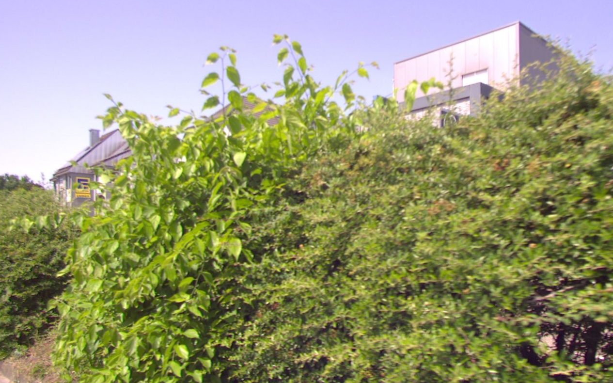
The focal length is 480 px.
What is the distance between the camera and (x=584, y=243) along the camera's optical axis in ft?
4.28

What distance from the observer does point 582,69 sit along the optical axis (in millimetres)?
1965

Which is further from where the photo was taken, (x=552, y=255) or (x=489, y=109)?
(x=489, y=109)

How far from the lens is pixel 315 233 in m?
2.28

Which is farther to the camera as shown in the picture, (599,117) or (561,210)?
(561,210)

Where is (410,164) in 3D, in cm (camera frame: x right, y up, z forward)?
(51, 13, 235)

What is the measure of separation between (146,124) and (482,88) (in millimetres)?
1592

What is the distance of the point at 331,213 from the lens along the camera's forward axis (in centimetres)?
236

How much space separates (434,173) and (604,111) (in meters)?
0.81

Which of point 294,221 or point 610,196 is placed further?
point 294,221

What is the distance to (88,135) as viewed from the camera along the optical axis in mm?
61158

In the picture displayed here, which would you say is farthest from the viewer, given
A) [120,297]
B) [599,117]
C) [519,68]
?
[120,297]

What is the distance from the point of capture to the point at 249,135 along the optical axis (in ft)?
123

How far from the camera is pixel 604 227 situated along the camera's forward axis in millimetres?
1275

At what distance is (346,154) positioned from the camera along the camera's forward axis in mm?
25870

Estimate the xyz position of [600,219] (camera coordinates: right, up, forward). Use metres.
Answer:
(0.83, -0.08, 1.27)

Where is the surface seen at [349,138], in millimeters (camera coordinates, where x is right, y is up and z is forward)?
(2350, 2656, 25653)

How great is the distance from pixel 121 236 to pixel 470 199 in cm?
252

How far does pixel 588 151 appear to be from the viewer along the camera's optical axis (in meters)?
1.45

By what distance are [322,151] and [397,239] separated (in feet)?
84.2

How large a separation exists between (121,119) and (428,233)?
1513mm

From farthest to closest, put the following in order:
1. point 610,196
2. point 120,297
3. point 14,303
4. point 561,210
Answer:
point 120,297 → point 14,303 → point 561,210 → point 610,196

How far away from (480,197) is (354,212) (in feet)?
2.48
